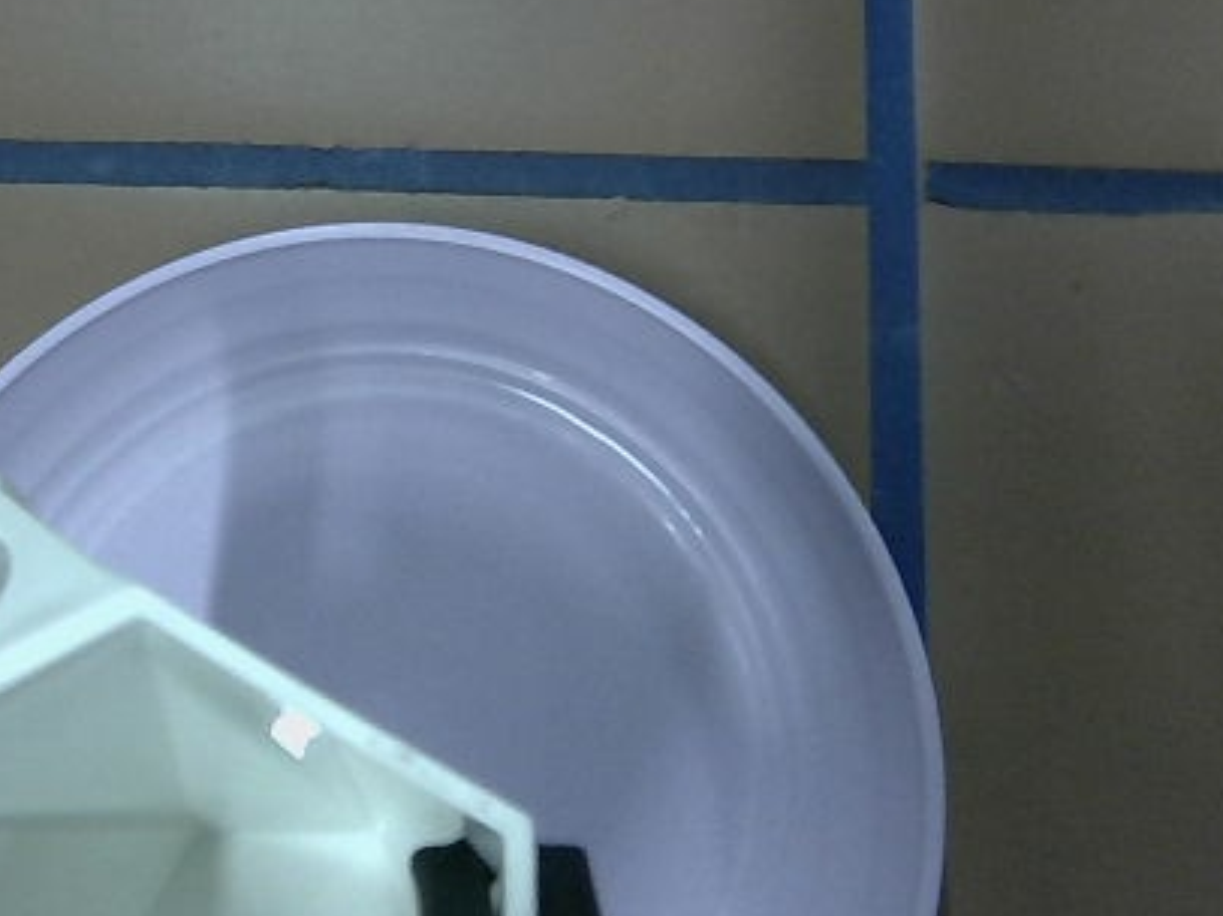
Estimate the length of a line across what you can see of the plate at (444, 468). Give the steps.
Actual span ≈ 17.6 cm
Opposite edges: (105, 298), (942, 835)
Span in the image = √((942 - 105)² + (835 - 298)²) = 994 px
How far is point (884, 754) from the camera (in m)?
0.243
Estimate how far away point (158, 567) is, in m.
0.274
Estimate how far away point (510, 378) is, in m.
0.271
